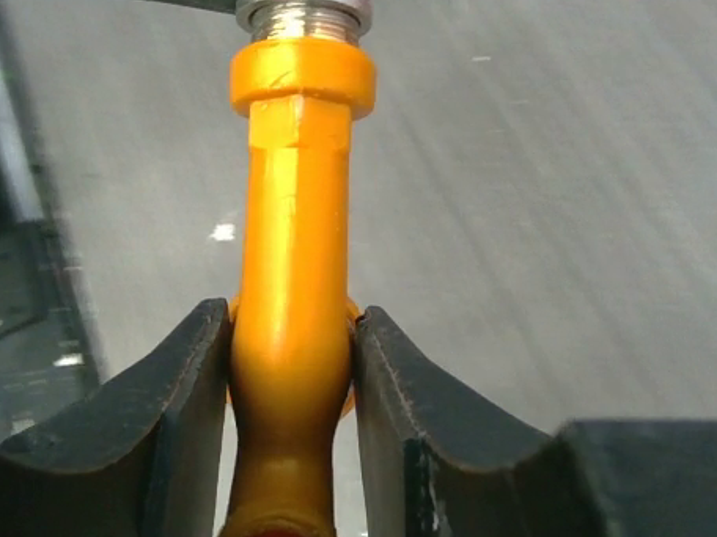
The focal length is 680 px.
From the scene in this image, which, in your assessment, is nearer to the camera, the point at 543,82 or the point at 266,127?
the point at 266,127

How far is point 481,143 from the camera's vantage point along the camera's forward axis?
0.396 m

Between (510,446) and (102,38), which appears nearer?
(510,446)

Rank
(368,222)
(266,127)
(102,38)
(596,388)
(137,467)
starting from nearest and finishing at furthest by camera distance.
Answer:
(137,467) < (266,127) < (596,388) < (368,222) < (102,38)

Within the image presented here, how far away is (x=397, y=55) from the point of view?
16.58 inches

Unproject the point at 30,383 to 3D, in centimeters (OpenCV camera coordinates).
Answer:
(-20.3, 7.2, 40.8)

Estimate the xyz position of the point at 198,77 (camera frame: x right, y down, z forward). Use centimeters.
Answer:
(-10.8, -12.9, 44.7)

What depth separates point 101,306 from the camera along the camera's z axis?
418 mm

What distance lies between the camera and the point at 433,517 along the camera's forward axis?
0.071m

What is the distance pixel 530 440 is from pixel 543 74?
0.357m

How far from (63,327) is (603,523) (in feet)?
1.384

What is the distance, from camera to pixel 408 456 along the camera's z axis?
0.271 ft

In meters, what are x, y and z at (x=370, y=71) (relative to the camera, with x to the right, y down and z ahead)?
(0.002, -0.036, 0.122)

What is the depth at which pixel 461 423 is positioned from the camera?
8.4 centimetres

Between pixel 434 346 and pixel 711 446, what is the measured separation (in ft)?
1.116

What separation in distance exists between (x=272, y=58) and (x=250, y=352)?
0.051 meters

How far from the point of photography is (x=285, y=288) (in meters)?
0.117

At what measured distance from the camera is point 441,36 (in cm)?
41.9

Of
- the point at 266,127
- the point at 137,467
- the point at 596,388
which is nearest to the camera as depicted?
the point at 137,467

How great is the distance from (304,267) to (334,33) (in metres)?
0.042

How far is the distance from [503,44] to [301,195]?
33.0 centimetres

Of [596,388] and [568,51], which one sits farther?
[568,51]

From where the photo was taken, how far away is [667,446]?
1.37 inches
